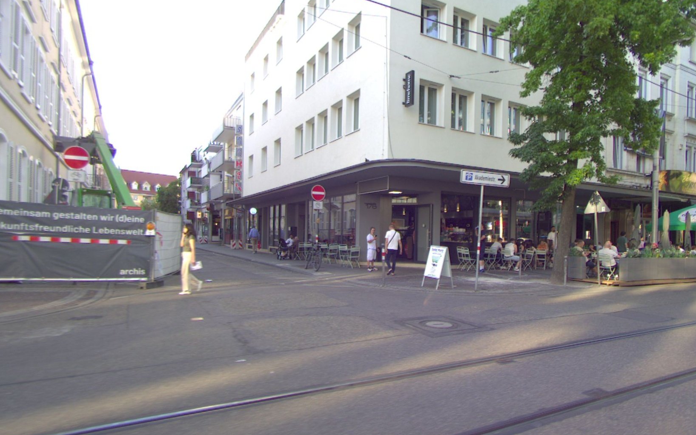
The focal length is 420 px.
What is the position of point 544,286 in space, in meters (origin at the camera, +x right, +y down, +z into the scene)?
(5.78, 1.94, 12.04)

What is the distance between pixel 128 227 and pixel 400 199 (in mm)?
10424

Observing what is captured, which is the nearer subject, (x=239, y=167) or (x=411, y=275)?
(x=411, y=275)

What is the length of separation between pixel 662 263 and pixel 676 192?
891 centimetres

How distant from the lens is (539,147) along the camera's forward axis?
13893 mm

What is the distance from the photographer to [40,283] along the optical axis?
10.5 meters

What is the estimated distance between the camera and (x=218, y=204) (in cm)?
4513

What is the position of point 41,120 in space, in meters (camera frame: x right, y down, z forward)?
(-12.74, -3.86, 18.10)

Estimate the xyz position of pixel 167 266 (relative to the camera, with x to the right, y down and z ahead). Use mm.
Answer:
(-5629, 1479, 13289)

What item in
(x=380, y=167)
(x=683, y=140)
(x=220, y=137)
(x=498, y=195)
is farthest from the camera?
(x=220, y=137)

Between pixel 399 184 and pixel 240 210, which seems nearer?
pixel 399 184

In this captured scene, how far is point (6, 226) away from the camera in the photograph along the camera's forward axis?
1004cm

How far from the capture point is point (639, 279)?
14.1 meters

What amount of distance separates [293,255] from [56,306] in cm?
1473

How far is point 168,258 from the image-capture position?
43.6 feet

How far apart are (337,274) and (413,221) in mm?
4700

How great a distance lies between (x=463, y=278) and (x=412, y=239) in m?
4.35

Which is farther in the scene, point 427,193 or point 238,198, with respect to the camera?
point 238,198

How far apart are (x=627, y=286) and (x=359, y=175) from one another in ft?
32.8

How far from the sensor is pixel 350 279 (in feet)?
41.9

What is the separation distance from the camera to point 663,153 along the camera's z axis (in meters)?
25.3

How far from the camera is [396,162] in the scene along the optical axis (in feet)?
44.6

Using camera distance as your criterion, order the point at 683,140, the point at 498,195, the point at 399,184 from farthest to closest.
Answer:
1. the point at 683,140
2. the point at 498,195
3. the point at 399,184
